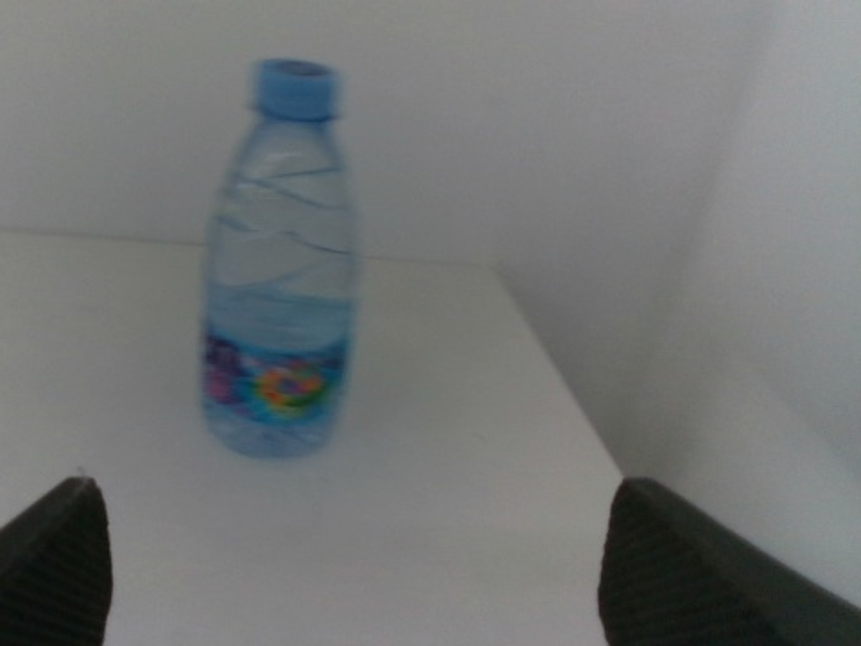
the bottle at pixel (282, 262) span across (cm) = 6.3
